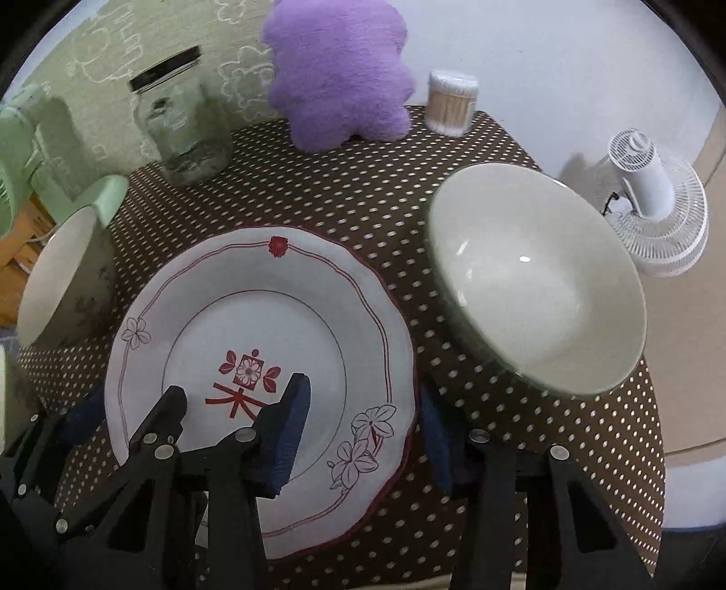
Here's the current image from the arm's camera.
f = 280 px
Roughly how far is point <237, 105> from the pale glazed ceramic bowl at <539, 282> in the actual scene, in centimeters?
Approx. 38 centimeters
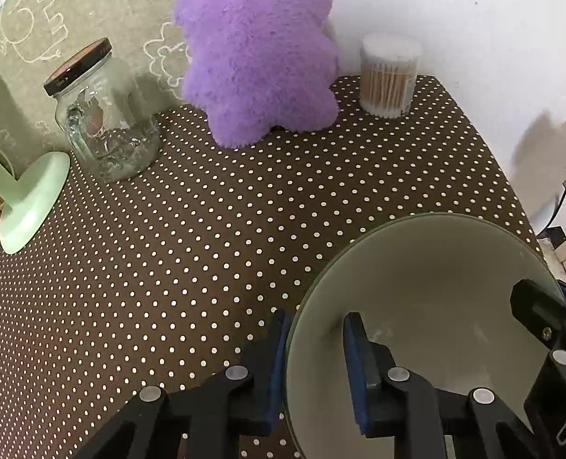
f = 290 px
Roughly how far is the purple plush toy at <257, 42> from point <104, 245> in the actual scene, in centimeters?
Approx. 22 centimeters
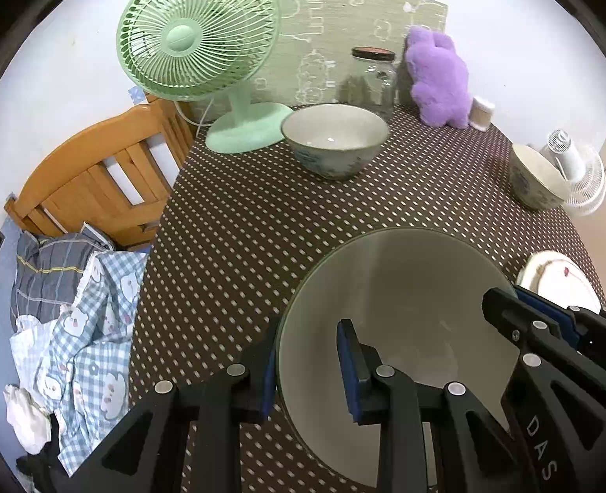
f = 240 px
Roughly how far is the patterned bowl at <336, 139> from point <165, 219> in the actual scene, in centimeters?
Approx. 25 centimeters
